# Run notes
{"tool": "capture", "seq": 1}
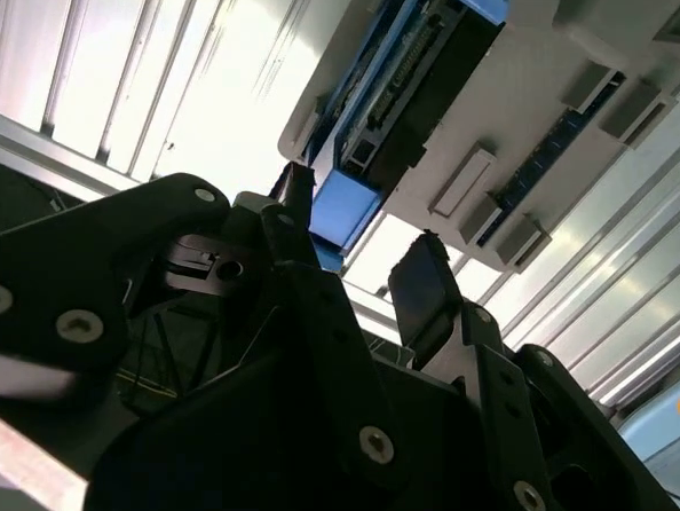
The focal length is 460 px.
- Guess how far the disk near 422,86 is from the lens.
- 5.9 inches
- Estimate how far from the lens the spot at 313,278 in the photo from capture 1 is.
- 3.6 inches
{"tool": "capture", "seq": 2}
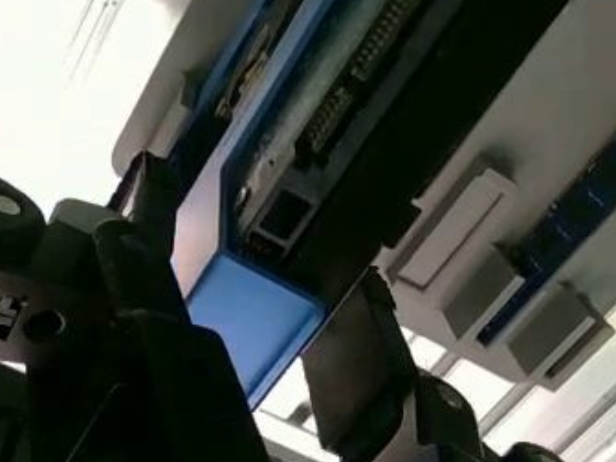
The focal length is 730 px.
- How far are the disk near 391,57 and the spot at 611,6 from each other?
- 7.2 inches
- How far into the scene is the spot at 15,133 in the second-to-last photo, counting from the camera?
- 12.2 inches
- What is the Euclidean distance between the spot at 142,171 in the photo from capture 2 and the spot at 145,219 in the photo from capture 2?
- 0.8 inches
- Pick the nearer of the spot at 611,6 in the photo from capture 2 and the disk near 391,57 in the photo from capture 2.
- the disk near 391,57 in the photo from capture 2
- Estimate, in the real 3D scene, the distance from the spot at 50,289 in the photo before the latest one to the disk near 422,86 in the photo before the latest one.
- 5.0 inches
